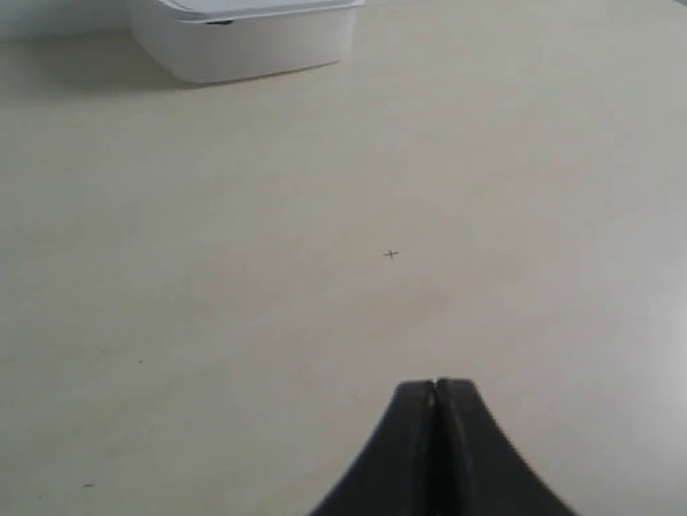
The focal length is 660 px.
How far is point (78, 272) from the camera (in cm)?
36.7
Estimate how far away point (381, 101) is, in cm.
58.7
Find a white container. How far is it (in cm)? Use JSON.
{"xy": [242, 15], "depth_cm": 53.7}
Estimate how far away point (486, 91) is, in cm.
64.0
